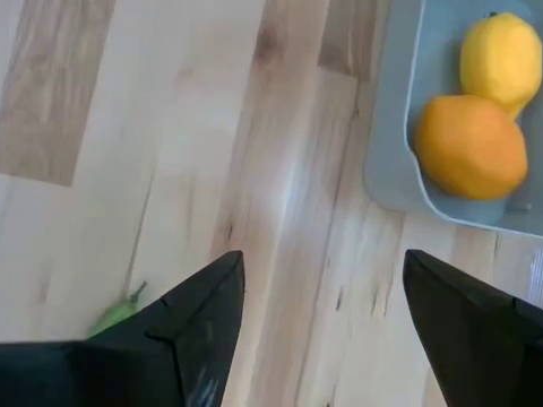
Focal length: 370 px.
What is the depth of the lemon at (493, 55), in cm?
24.0
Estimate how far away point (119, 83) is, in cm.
22.3
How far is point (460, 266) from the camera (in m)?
0.280
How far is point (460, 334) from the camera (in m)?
0.077
